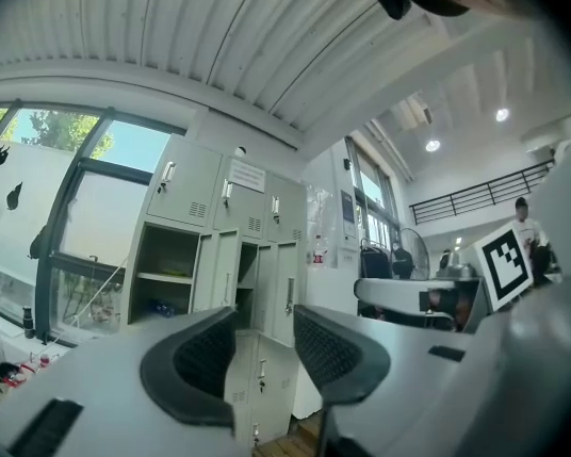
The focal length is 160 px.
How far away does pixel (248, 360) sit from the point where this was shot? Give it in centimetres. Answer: 62.9
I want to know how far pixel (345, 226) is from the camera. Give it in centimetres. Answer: 220.9
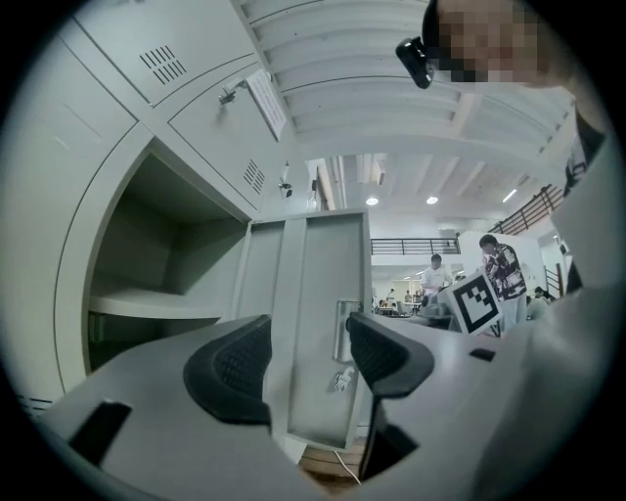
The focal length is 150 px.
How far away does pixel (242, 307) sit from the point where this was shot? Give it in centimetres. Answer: 27.5
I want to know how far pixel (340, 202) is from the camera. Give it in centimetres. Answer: 608.1
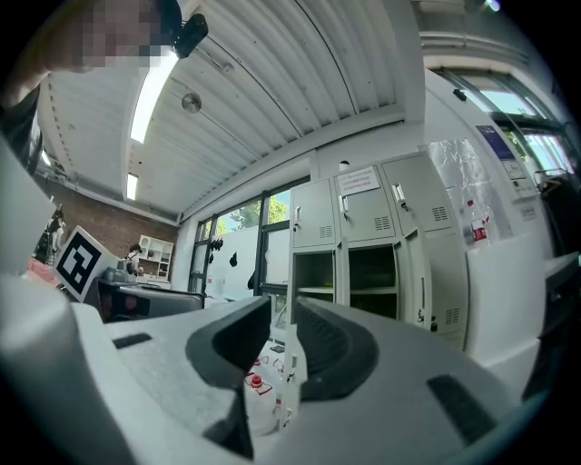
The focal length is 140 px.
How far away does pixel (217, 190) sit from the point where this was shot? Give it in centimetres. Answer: 252.5
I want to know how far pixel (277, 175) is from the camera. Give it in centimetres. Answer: 188.0
